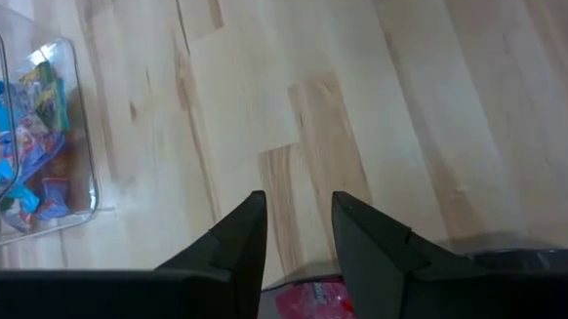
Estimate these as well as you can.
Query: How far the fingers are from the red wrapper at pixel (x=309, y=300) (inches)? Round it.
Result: 5 in
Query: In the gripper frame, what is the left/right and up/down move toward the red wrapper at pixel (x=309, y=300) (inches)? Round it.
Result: right by 1 in; down by 4 in
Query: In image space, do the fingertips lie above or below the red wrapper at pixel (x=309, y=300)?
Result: above
